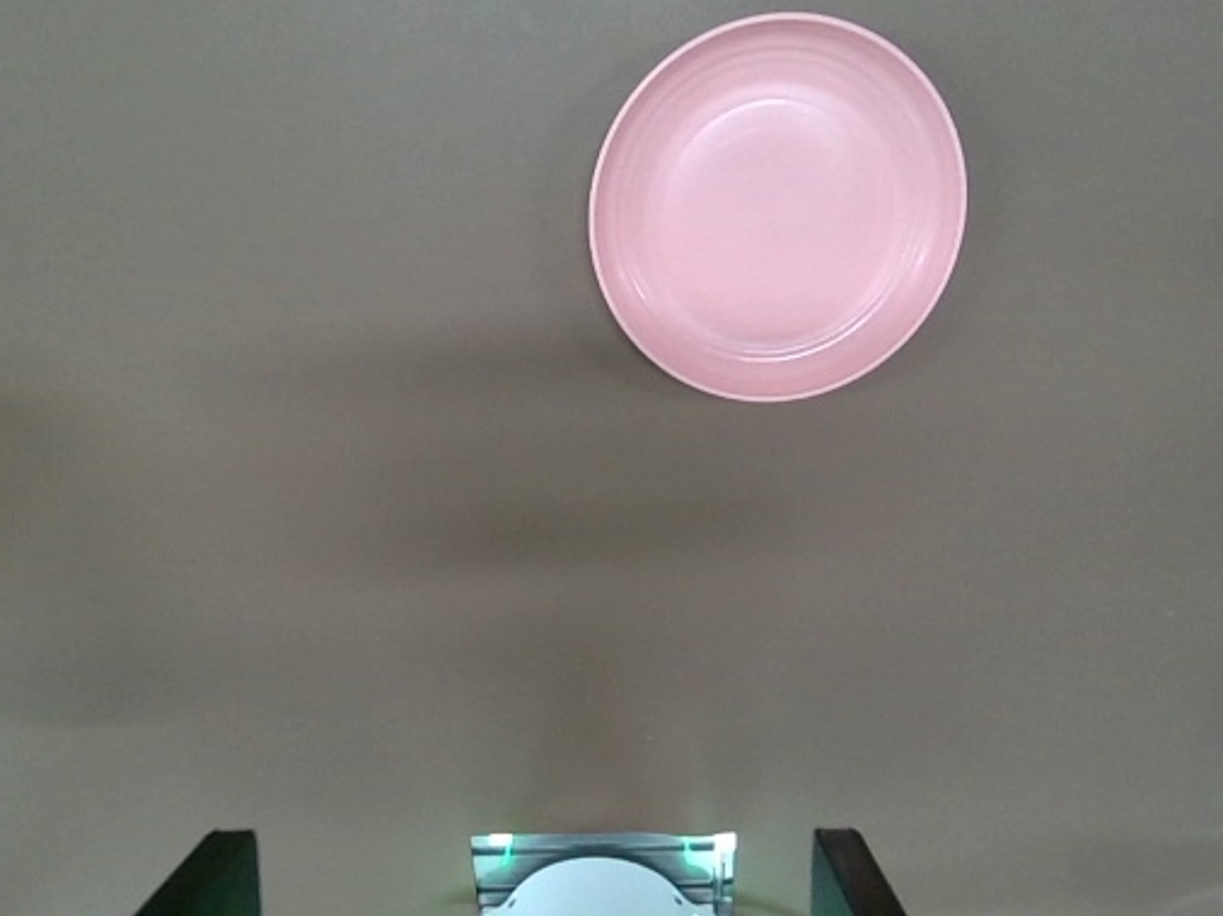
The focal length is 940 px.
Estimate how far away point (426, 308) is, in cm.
53.6
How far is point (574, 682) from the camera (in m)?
0.631
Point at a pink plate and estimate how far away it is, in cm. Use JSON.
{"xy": [779, 204], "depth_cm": 50.8}
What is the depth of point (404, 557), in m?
0.596
